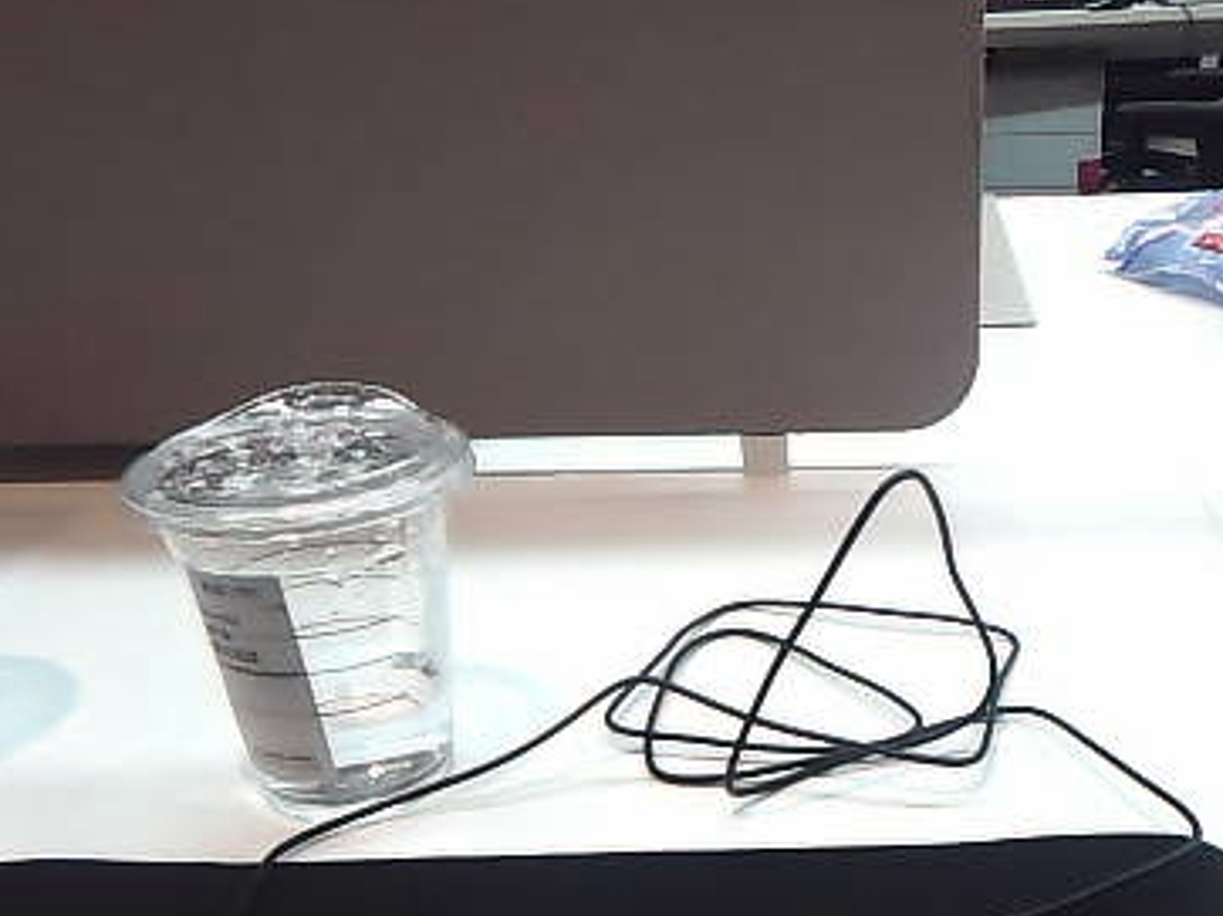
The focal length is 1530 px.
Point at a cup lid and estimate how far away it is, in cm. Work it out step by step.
Pixel: (319, 451)
Endpoints: (124, 478), (463, 436)
Span in the image = √((463 - 124)² + (478 - 436)²) = 342 px
Physical span ≈ 9.5 cm
Distance = focal length × physical span / span in the image = 1530 × 9.5 / 342 = 42.5 cm
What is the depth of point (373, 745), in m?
0.462
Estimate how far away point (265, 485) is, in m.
0.432
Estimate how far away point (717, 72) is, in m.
0.653
